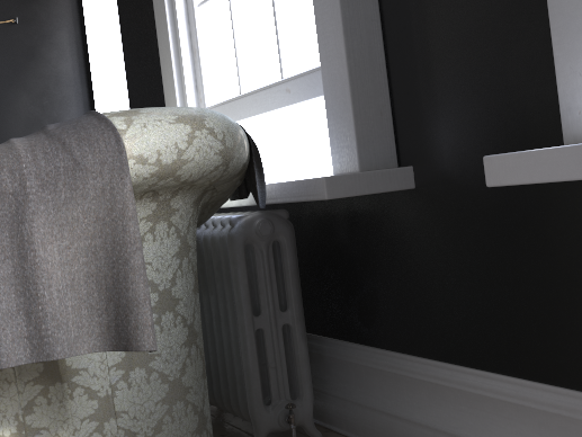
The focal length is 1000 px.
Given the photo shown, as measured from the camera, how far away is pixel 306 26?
344cm

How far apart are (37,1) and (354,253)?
3.89 metres

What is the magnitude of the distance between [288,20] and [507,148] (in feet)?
4.20

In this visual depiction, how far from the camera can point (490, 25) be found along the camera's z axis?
2.54 metres

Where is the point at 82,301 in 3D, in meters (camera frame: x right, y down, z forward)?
(-0.47, 0.19, 2.24)

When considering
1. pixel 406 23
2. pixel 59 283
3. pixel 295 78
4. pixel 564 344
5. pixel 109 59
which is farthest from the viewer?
pixel 109 59

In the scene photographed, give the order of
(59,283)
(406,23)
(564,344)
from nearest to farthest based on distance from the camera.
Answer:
(59,283), (564,344), (406,23)

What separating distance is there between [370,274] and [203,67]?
1.54m

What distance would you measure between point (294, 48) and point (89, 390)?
5.22ft

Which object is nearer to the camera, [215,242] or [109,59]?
[215,242]

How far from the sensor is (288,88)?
3574mm

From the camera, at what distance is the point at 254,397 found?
338cm

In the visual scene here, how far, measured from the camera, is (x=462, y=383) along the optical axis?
2.84m

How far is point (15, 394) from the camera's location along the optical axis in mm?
2361

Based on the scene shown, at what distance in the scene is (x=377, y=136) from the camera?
3.01 metres

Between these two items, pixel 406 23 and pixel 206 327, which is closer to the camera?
pixel 406 23

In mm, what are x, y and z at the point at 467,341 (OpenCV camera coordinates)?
(497, 346, 2825)

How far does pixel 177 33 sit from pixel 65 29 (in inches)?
90.9

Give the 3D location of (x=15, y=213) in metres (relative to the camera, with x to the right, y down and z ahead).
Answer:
(-0.60, -0.01, 2.15)

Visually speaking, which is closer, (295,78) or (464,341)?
(464,341)

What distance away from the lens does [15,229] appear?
7.05 feet

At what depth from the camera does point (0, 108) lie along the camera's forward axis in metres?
6.34

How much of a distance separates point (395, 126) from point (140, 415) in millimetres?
1161
